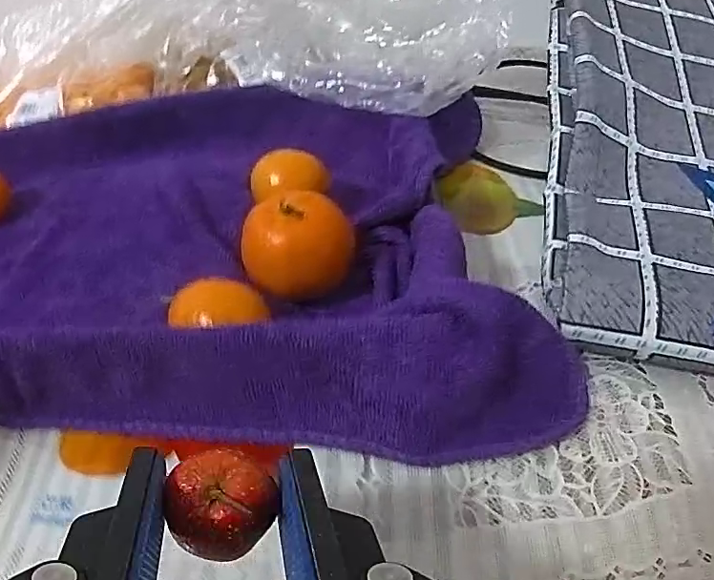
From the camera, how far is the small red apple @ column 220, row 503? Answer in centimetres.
10.2 centimeters.

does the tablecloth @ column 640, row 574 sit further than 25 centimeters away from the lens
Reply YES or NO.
NO.

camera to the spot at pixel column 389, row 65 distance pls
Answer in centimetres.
30.3 centimeters.

